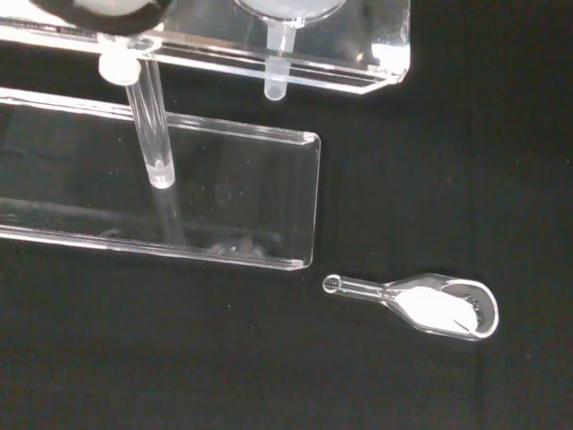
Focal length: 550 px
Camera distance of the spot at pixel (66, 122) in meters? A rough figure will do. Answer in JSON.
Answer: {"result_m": 0.35}
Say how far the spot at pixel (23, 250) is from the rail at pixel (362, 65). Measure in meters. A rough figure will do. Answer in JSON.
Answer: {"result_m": 0.24}
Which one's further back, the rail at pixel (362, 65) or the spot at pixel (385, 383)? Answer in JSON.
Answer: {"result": "spot at pixel (385, 383)"}
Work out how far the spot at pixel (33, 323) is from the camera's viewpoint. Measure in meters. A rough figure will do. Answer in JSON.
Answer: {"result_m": 0.31}
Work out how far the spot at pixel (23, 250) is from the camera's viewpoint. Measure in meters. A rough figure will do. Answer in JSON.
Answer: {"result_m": 0.32}
